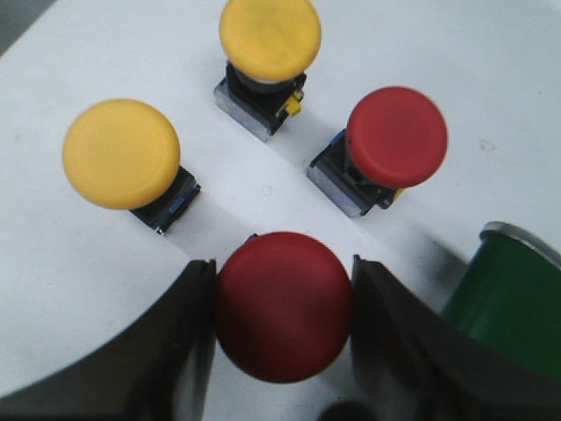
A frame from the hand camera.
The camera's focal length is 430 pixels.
Query: Consider the yellow button located at [121, 145]. Is the red button located at [285, 291] to its right or its left in the image?
1) right
2) left
Result: 1)
Query: Pick up or down. In the frame, which way is the red button located at [285, 291] from the yellow button located at [121, 145]?
1) up
2) down
Result: 2)
Query: Is the red button located at [285, 291] small enough across to fit between gripper fingers set to 0.02 metres?
1) No
2) Yes
Result: 1)
Query: With fingers that open to 0.073 metres, is the yellow button located at [121, 145] too wide for the gripper to close around it?
1) Yes
2) No
Result: 2)
